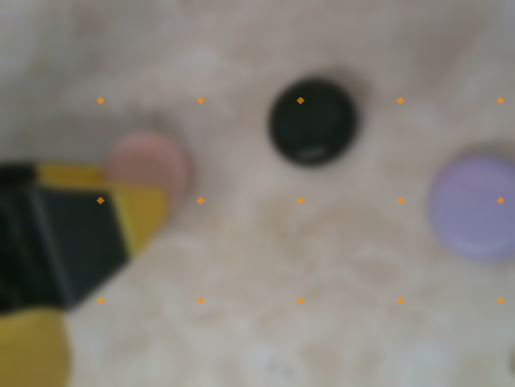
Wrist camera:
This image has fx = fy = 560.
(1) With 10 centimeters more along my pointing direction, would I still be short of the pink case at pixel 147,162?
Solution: yes
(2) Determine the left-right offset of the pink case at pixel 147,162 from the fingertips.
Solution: left by 8.0 centimeters
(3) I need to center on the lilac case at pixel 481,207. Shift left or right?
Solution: right
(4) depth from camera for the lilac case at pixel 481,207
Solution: roughly 24.9 centimeters
